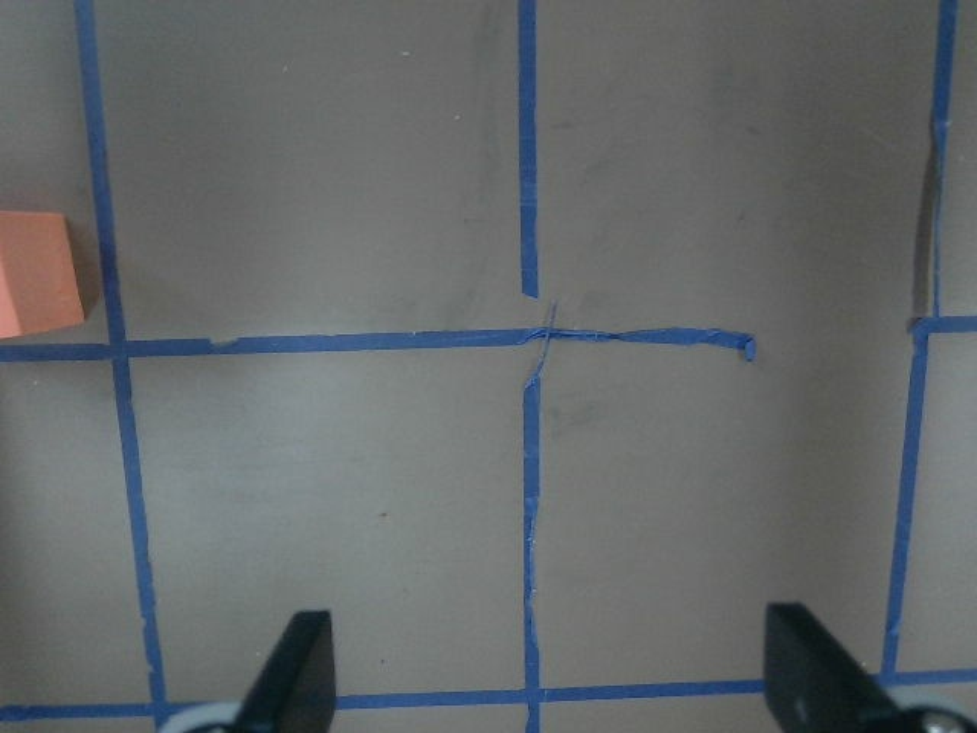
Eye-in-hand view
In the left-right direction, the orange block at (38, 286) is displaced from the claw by 25.6 cm to the left.
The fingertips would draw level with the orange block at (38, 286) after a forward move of 22.4 cm.
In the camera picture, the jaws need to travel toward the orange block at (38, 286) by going up.
